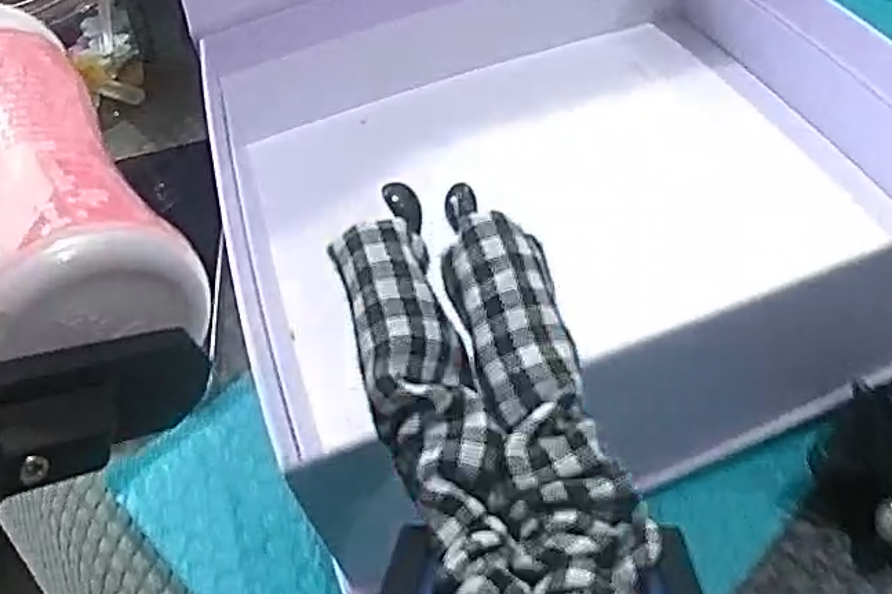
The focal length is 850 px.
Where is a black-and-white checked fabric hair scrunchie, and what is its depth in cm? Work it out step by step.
Pixel: (546, 542)
Edges: (422, 517), (620, 468)
Apparent span = √((620 - 422)² + (517 - 468)²) = 204 px
Actual span ≈ 2.8 cm
Depth = focal length × actual span / apparent span = 850 × 2.8 / 204 = 11.7 cm
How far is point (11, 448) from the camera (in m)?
0.099
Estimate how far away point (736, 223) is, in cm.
28.8
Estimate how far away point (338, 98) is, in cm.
35.0
